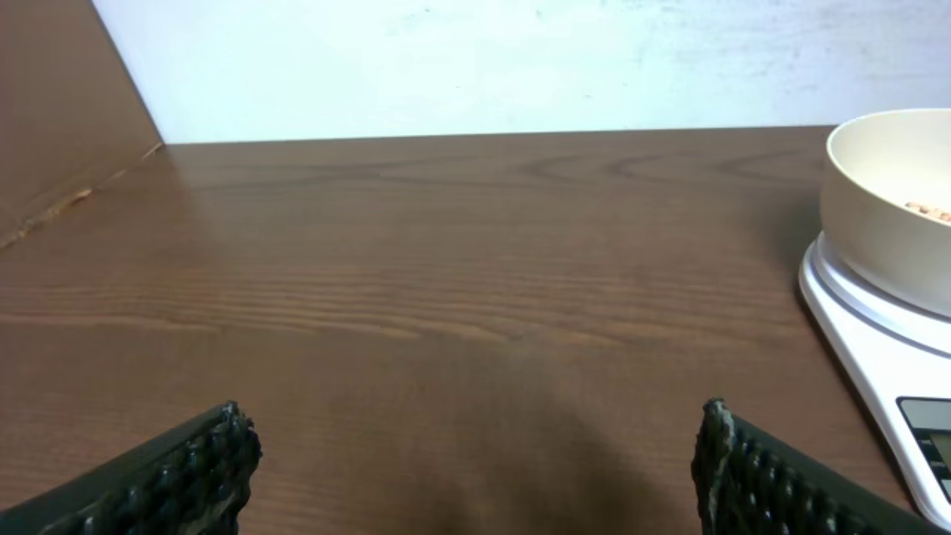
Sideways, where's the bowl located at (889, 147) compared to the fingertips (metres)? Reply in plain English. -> Centering the tool tip on the bowl located at (889, 147) calls for a sideways translation of 0.277 m to the right.
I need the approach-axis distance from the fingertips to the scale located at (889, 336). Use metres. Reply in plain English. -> Moving straight along its axis, the tool tip reaches the level of the scale located at (889, 336) after 0.155 m.
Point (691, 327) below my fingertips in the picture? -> No.
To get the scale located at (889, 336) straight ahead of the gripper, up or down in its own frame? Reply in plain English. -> In the gripper's frame, the vertical direction toward the scale located at (889, 336) is down.
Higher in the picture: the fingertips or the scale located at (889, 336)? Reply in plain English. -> In the picture, the scale located at (889, 336) appears higher than the fingertips.
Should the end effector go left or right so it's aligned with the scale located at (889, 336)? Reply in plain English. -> Relative to my fingers, the scale located at (889, 336) is on my right.
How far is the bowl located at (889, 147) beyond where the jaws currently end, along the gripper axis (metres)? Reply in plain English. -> The approach depth from the fingertips to the bowl located at (889, 147) is about 0.255 m.
